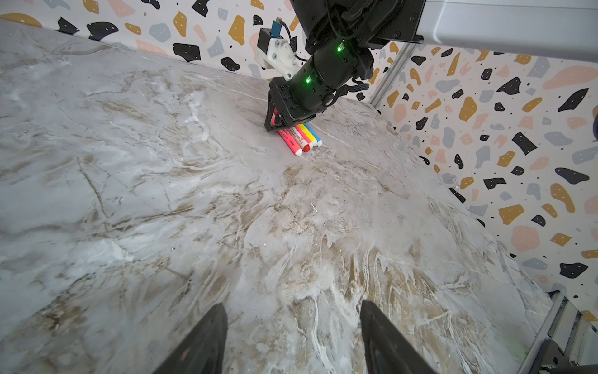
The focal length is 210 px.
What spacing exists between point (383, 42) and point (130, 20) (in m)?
0.49

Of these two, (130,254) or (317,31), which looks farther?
(317,31)

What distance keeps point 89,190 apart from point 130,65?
0.906ft

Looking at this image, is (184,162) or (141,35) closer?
(184,162)

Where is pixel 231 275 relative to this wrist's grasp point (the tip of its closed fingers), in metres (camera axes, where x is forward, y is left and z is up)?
(0.139, 0.070, -0.031)

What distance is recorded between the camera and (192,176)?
290 mm

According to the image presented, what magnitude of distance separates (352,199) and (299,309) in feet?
0.73

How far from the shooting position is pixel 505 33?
0.18 metres

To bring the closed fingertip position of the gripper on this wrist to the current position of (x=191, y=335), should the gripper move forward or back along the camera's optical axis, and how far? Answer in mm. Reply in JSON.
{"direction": "back", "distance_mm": 22}

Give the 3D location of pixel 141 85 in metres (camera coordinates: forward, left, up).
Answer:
(0.362, 0.265, 0.178)

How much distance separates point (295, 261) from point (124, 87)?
37.9cm

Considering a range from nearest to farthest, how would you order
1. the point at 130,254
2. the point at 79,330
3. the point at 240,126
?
the point at 79,330 → the point at 130,254 → the point at 240,126

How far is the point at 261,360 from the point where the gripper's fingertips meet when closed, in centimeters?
14.3

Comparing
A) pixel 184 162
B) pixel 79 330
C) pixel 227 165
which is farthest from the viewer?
pixel 227 165

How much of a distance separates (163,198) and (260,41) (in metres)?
0.27

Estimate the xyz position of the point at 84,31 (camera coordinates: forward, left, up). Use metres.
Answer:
(0.404, 0.404, 0.297)

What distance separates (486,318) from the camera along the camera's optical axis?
0.35 meters

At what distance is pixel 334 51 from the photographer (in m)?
0.27

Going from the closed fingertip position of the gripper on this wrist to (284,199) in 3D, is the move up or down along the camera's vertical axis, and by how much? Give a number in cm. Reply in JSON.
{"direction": "up", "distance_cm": 4.5}

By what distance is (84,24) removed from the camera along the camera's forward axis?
398mm

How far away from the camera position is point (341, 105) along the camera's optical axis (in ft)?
2.20

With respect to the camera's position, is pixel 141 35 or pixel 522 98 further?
pixel 522 98

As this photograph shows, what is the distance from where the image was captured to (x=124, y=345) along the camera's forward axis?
0.556 feet

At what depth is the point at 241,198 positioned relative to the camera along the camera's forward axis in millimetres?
300

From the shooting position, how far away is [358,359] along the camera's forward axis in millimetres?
233

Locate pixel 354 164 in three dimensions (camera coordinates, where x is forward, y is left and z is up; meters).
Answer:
(0.479, -0.134, 0.067)

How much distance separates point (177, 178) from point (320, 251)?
0.703 feet
